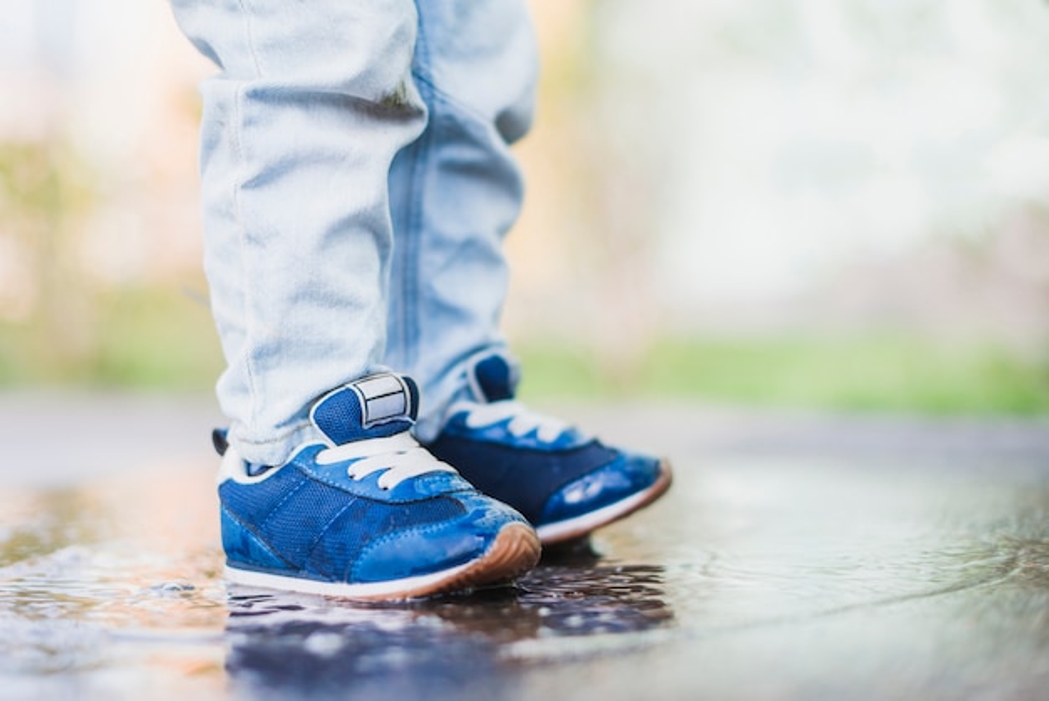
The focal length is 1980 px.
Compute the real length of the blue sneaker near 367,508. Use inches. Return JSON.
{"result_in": 5.7}
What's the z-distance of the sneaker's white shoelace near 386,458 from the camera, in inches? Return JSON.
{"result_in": 36.6}
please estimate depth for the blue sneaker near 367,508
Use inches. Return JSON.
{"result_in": 35.7}
